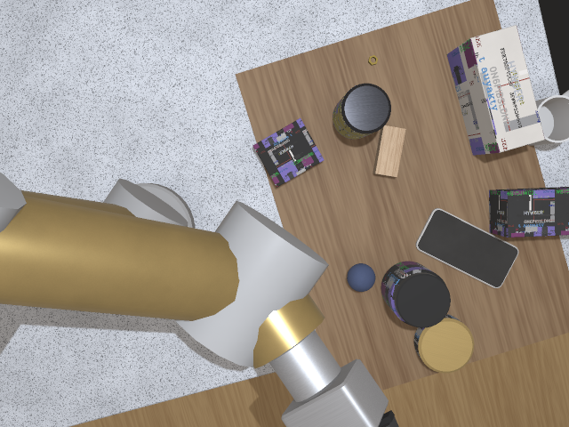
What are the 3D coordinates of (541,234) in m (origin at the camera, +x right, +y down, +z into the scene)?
(0.366, 0.030, 0.808)

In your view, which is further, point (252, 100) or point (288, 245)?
point (252, 100)

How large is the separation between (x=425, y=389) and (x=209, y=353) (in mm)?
850

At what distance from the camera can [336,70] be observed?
859mm

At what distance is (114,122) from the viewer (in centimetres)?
86.1

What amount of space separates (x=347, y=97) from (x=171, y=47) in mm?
294

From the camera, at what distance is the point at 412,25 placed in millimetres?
856

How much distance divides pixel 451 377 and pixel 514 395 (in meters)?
0.18

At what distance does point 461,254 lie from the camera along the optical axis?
873 mm

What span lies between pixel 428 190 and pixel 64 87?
0.57 meters

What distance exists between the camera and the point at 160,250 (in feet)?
1.52

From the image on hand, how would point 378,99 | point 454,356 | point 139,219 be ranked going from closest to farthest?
point 139,219
point 378,99
point 454,356

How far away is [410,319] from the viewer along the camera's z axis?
30.86 inches

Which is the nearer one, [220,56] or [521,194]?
[521,194]

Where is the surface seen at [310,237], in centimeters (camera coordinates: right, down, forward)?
(4.0, 3.8, 87.6)

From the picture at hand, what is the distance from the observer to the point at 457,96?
2.835ft

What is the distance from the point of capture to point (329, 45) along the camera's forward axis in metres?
0.86
